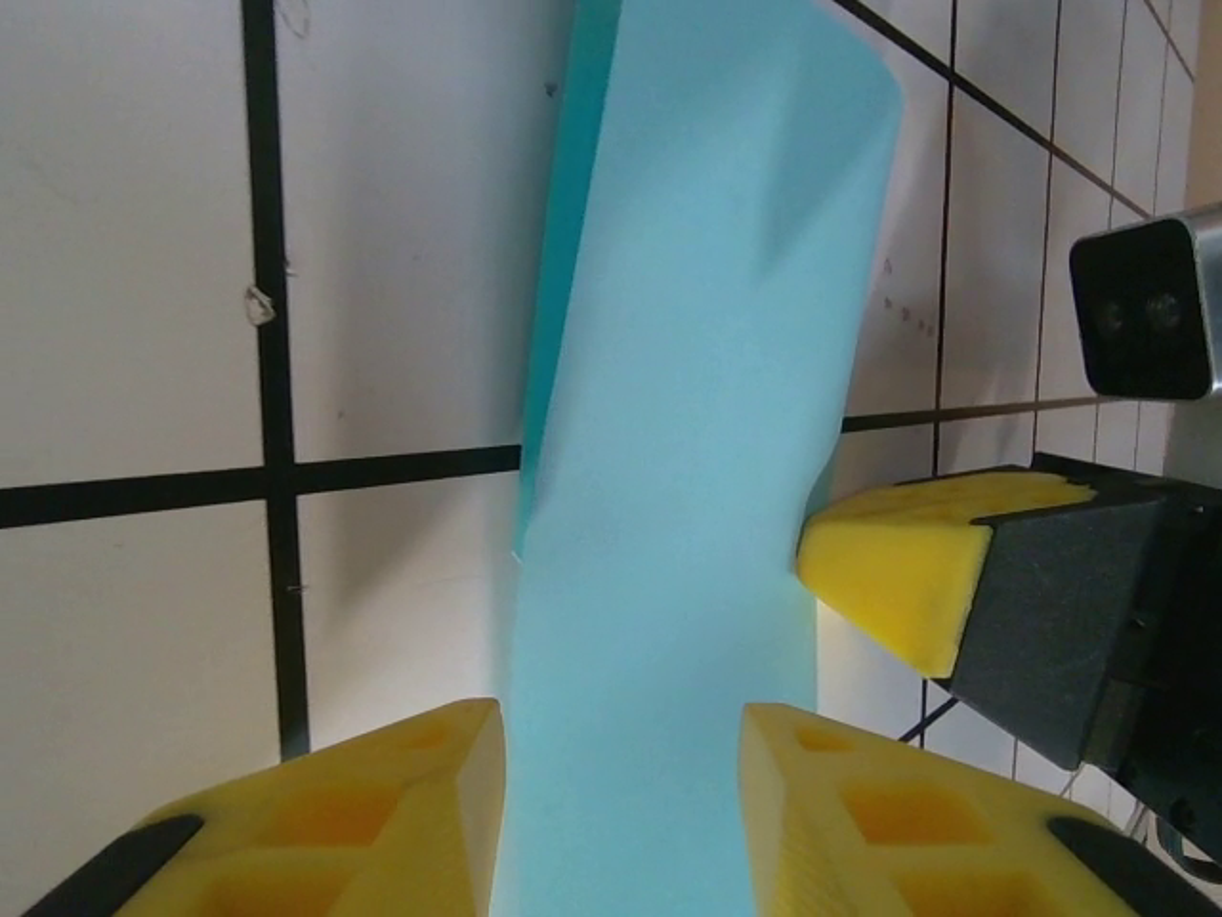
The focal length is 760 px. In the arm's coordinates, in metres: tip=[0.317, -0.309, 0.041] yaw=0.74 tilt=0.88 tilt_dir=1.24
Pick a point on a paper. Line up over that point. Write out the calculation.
Paper: at (688, 383)
Going straight down, the gripper lands at: (470, 676)
Error right in the picture ≈ 0.048 m
Error up in the picture ≈ 0.045 m
Picture right, in the arm's axes = (cos(yaw), sin(yaw)) = (cos(0.74), sin(0.74)) = (0.738, 0.674)
Picture up, in the arm's axes = (-sin(yaw), cos(yaw)) = (-0.674, 0.738)
Move = error right * picture right + error up * picture up = 0.048 * (0.738, 0.674) + 0.045 * (-0.674, 0.738) = (0.005, 0.066) m
New position = tip + move = (0.317, -0.309) + (0.005, 0.066) = (0.322, -0.243) m
Distance to move = sqrt(0.005^2 + 0.066^2) = 0.066 m
Lined up already (within 0.02 m)? 0.066 >= 0.02, so no
